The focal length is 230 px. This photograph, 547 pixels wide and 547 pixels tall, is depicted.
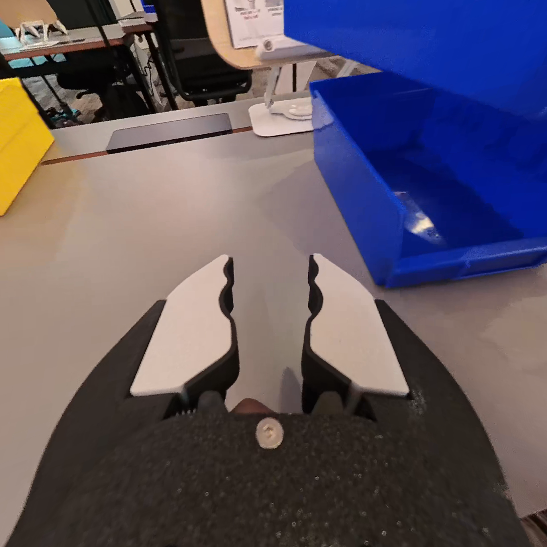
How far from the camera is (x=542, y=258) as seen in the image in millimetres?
198

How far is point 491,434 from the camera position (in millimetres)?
160

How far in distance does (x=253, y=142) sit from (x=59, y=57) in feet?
8.236

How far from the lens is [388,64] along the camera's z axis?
7.38 inches

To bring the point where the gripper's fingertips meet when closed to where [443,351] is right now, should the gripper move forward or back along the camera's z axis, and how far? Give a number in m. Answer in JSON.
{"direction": "forward", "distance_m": 0.052}

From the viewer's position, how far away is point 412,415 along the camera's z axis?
0.056 m

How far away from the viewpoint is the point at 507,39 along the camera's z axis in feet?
0.423

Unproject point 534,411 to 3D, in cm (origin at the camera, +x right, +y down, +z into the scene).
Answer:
(18.9, 10.0, 16.6)

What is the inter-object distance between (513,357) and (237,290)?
24.8cm

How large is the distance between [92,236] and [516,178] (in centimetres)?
52.2

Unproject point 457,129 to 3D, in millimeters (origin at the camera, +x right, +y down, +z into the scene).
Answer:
(257, -200, 320)

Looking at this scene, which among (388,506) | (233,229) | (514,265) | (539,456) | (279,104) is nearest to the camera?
(388,506)

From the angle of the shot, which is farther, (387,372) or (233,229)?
(233,229)

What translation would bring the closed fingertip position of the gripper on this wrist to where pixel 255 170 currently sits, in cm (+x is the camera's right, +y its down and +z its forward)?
(-2.9, -16.1, 23.6)

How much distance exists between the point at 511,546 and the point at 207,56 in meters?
1.945

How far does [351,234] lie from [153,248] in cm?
24.6

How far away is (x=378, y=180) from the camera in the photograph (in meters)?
0.179

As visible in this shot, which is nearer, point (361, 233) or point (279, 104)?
point (361, 233)

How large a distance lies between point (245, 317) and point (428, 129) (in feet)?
1.351

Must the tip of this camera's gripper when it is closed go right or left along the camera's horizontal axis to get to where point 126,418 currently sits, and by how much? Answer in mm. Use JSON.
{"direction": "left", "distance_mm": 34}

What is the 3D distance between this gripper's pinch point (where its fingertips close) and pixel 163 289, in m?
0.162

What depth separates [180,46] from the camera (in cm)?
131.8

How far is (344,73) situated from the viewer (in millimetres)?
436

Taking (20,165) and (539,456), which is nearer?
(539,456)

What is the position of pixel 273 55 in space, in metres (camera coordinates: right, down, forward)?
(0.000, -0.313, 0.330)

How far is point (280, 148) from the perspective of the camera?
41.6 cm

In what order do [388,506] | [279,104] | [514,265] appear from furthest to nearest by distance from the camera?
1. [279,104]
2. [514,265]
3. [388,506]
